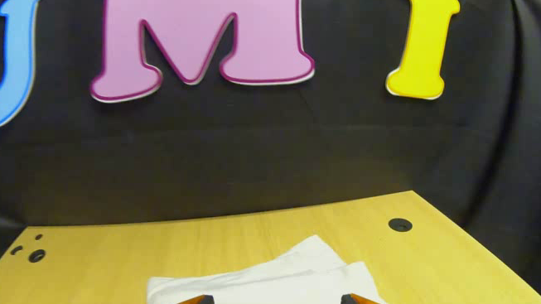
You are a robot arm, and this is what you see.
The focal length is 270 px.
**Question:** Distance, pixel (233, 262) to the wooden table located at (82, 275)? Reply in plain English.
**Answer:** About 30.3 cm.

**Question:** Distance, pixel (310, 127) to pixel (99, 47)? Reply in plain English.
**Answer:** About 37.7 cm.

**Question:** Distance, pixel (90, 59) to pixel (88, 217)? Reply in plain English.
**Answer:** About 37.0 cm.

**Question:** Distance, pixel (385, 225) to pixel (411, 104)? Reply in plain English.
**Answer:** About 29.5 cm.

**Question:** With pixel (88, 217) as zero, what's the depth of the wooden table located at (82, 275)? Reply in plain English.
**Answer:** Something like -10.4 cm.

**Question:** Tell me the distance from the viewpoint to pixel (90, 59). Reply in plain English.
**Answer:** Roughly 30.7 cm from the viewpoint.

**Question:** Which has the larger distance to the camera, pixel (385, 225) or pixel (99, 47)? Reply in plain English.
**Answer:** The more distant is pixel (385, 225).

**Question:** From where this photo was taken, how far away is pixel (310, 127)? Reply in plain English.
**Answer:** Estimated at 45.3 cm.

